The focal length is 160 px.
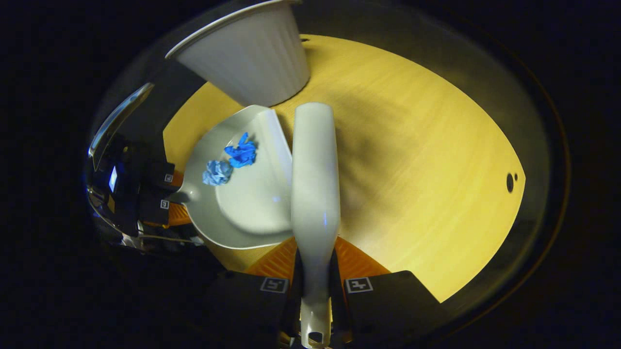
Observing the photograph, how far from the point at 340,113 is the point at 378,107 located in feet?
0.18

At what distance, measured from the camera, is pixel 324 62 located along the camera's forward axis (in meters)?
0.21

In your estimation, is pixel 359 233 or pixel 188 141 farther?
pixel 188 141

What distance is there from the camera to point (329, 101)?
19.8 centimetres

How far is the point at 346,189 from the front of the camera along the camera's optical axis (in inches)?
7.46

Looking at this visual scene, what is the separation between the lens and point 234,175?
221 mm

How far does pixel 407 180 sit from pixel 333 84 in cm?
19.2

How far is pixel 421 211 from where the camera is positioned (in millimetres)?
165

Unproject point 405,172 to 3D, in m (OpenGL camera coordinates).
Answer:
(0.121, 0.008, -0.173)

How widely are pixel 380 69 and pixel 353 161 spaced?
20.2 cm

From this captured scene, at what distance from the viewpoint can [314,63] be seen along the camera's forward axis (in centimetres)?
20.9

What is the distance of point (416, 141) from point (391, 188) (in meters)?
0.08

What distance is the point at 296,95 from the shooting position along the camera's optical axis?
0.692 feet

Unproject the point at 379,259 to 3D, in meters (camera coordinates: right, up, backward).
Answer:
(0.094, -0.127, -0.173)

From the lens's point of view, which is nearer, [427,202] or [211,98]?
[427,202]

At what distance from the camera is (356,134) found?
18.9 centimetres
